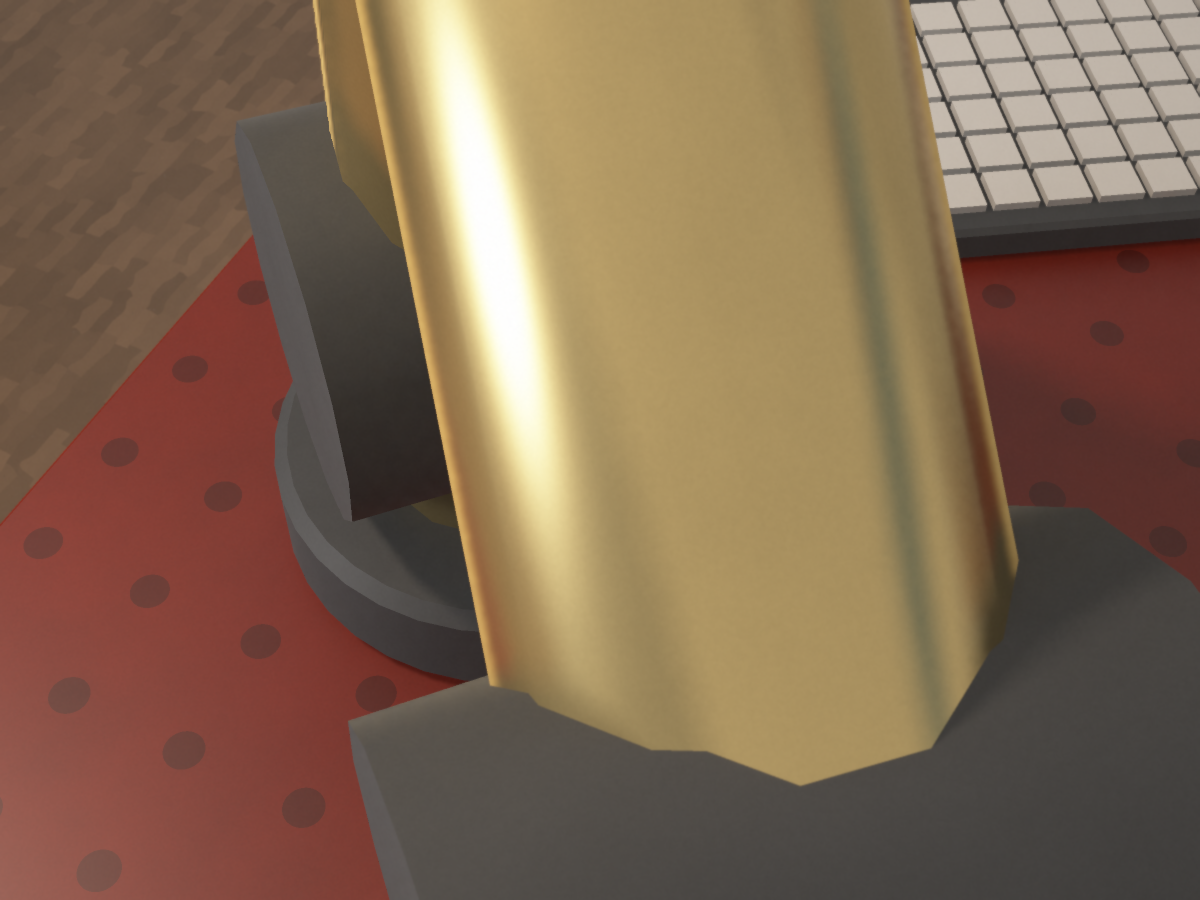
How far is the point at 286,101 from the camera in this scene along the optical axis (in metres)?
1.484

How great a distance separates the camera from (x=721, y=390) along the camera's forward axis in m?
0.187

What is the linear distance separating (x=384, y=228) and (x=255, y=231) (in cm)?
8.2

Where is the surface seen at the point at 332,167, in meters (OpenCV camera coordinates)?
(-0.059, -0.063, 0.343)

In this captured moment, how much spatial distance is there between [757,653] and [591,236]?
0.055 metres

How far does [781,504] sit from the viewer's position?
7.39 inches

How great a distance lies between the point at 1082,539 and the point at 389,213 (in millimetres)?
170

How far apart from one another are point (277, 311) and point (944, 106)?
0.896ft

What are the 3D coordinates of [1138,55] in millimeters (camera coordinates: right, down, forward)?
(203, -148, 582)

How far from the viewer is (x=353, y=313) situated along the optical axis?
334 millimetres

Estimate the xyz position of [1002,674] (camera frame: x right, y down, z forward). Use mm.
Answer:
(51, 29, 197)

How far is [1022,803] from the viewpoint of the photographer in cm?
18.6

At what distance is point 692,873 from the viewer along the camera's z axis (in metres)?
0.180

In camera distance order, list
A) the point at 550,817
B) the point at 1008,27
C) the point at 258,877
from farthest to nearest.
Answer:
the point at 1008,27, the point at 258,877, the point at 550,817

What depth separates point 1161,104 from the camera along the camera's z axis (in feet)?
1.854

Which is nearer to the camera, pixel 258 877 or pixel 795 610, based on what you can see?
pixel 795 610

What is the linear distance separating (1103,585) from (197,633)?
29.5 centimetres

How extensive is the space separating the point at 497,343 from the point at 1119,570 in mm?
90

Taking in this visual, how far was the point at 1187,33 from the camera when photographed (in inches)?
23.27

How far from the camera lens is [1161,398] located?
19.77 inches

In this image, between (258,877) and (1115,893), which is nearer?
(1115,893)

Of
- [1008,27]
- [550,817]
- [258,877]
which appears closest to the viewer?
[550,817]
